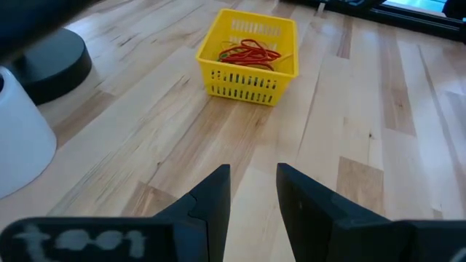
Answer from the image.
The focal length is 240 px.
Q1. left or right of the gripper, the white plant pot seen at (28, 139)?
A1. Left.

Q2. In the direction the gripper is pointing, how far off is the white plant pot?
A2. 8.2 centimeters.

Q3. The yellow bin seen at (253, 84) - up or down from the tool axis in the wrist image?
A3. Up.

